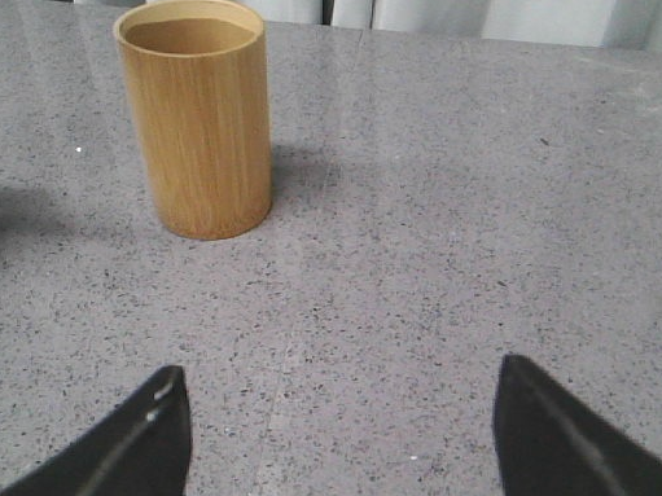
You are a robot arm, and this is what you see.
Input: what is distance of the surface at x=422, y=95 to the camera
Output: 564 millimetres
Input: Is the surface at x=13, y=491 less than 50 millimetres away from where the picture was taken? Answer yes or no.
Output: no
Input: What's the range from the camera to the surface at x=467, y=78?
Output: 589 millimetres
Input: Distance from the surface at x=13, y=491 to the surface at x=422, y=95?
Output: 529 millimetres
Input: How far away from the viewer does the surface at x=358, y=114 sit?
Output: 537 millimetres
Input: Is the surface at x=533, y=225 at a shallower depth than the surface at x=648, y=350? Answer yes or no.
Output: no
